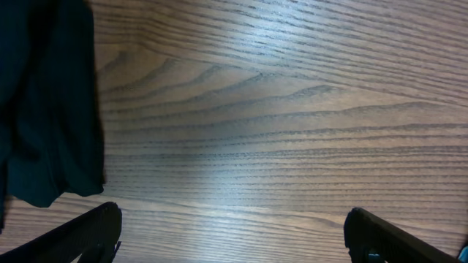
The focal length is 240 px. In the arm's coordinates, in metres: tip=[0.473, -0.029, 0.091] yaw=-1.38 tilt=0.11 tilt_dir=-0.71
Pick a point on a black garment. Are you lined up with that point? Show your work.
Black garment: at (51, 139)
Going straight down, the gripper lands at: (222, 129)
Offset right in the image ≈ -0.111 m
Offset up in the image ≈ 0.005 m, ignoring height (the point only appears below the landing spot because of the viewpoint)
Image right, in the arm's axes = (cos(yaw), sin(yaw)) = (cos(-1.38), sin(-1.38)) = (0.190, -0.982)
Image up, in the arm's axes = (-sin(yaw), cos(yaw)) = (0.982, 0.190)
Move = offset right · image right + offset up · image up = -0.111 · (0.190, -0.982) + 0.005 · (0.982, 0.190) = (-0.016, 0.110) m
New position = tip + move = (0.473, -0.029) + (-0.016, 0.110) = (0.457, 0.081) m
Length of the move = √((-0.016)² + 0.110²) = 0.111 m
Lined up (within 0.02 m)? 0.111 ≥ 0.02, so no
